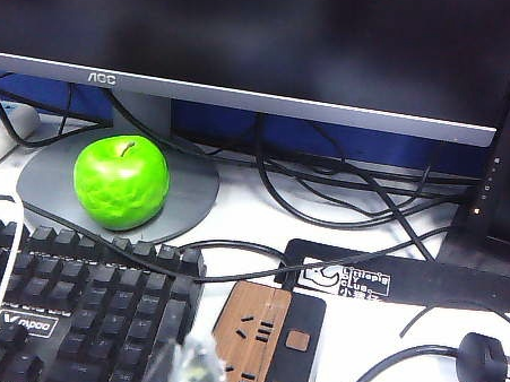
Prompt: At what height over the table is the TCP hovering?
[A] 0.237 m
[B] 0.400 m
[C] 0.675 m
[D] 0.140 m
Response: [A]

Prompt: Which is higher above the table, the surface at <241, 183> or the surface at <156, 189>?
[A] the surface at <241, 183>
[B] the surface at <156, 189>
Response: [B]

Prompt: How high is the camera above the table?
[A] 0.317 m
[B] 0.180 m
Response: [A]

